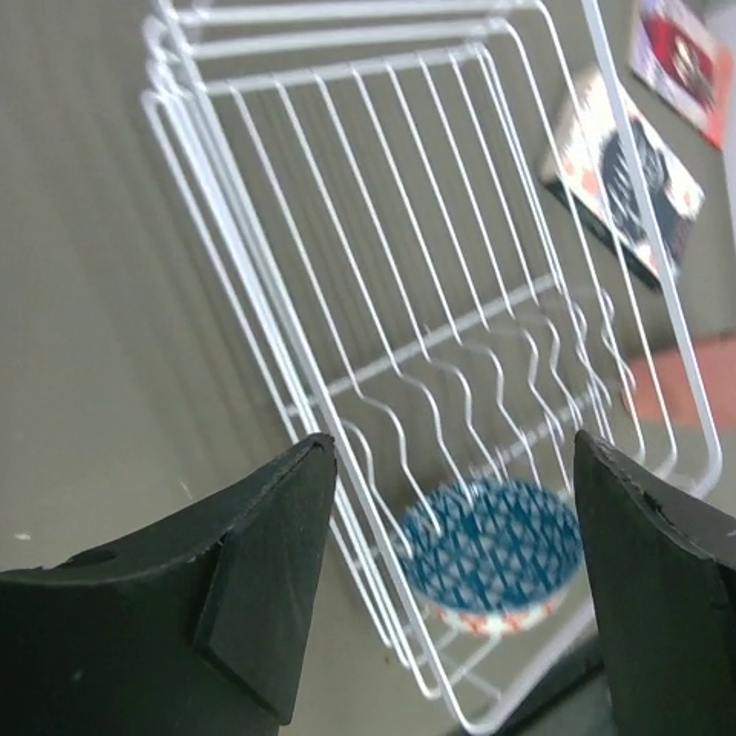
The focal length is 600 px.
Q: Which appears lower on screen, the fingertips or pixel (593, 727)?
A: pixel (593, 727)
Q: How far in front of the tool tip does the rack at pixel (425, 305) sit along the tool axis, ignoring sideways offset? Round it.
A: around 25 cm
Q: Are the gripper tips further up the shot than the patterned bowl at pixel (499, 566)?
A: yes
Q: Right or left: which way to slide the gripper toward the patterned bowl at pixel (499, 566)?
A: right
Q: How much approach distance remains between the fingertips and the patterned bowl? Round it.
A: around 7 cm
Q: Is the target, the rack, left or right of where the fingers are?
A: left
